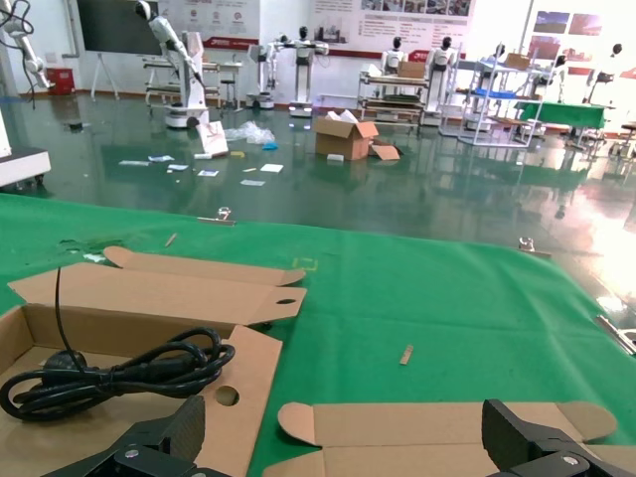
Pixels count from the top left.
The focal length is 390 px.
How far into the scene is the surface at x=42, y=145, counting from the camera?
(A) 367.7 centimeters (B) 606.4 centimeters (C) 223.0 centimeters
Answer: (A) 367.7 centimeters
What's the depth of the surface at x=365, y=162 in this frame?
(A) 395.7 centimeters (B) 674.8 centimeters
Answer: (A) 395.7 centimeters
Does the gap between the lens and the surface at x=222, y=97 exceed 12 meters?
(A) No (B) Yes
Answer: (A) No
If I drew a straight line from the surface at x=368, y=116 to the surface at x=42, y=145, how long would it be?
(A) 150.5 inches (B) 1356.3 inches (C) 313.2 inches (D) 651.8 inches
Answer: (A) 150.5 inches
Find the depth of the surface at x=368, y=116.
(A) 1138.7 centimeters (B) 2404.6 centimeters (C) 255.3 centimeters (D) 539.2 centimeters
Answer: (D) 539.2 centimeters
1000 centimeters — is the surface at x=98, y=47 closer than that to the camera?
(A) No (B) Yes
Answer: (B) Yes
